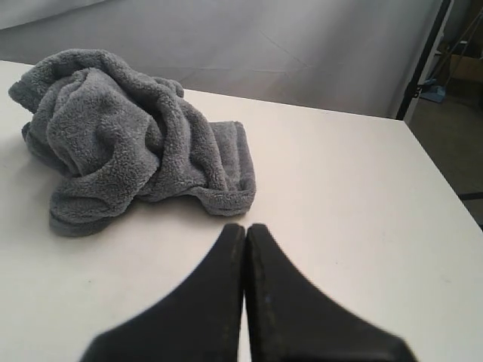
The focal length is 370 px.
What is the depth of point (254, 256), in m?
0.09
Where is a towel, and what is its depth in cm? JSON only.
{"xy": [115, 127], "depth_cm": 34.4}
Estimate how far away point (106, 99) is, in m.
0.34
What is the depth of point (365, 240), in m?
0.41
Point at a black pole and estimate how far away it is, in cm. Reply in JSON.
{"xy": [411, 92], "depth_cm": 106.0}
